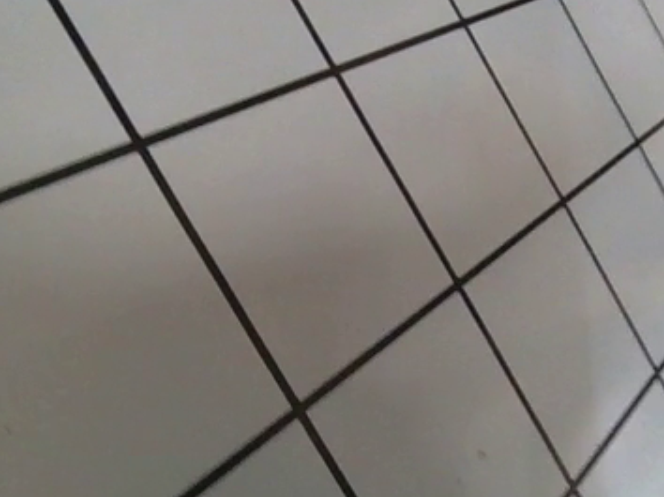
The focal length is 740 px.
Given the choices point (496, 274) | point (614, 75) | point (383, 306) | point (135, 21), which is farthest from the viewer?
point (614, 75)

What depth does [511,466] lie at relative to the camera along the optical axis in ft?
0.958

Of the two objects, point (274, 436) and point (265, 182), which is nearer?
point (274, 436)

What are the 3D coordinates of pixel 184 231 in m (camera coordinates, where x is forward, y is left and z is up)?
(0.238, 0.047, 0.005)

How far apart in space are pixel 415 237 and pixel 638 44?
27.3 centimetres

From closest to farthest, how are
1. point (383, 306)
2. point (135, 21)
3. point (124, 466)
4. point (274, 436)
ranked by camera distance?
point (124, 466), point (274, 436), point (135, 21), point (383, 306)

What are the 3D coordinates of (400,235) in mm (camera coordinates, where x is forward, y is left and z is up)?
(298, -27, 5)

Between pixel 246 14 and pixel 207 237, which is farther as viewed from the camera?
pixel 246 14

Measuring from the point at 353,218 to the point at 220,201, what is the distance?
0.057 meters

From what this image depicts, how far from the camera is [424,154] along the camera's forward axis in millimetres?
324

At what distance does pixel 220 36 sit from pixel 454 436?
172mm

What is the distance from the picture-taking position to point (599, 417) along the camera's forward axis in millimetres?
337

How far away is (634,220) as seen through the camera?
16.28 inches

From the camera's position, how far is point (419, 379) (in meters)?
0.277

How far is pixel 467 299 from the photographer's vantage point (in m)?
0.310

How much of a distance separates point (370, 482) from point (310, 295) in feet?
0.223

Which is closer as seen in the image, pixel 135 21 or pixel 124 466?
pixel 124 466

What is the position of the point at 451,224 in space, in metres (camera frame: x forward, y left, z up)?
(0.319, -0.050, 0.010)

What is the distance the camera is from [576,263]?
36.6 centimetres

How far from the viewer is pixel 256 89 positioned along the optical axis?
278mm

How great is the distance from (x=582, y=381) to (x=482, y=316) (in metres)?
0.066

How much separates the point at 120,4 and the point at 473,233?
0.550 feet

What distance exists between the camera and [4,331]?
7.61 inches
